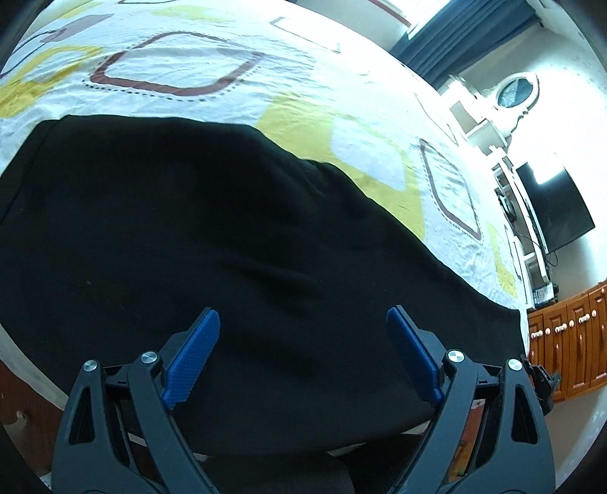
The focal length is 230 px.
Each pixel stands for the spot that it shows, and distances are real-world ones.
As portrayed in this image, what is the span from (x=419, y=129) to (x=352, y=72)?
0.220 m

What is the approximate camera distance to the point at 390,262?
0.210 m

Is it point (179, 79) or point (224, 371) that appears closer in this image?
point (224, 371)

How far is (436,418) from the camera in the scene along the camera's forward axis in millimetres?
41

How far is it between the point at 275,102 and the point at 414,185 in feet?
0.773

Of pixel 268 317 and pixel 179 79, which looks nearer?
pixel 268 317

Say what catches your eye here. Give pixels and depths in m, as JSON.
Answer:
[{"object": "bed", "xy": [341, 68], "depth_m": 0.428}, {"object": "black pants", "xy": [212, 236], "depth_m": 0.138}]

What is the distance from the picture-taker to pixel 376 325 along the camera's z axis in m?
0.176

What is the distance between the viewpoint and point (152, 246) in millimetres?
118

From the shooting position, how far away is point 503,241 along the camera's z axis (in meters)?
0.549

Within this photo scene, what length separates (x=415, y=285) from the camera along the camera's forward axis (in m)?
0.217

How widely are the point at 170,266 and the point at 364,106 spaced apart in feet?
1.377

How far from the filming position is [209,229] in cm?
13.9

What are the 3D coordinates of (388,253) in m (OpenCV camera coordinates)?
(0.082, 0.006, 0.211)

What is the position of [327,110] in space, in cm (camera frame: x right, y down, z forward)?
(3.6, -19.9, 29.6)

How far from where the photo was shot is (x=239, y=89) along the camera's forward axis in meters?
0.232

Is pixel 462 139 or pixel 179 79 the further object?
pixel 462 139

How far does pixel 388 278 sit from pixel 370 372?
3.40 inches
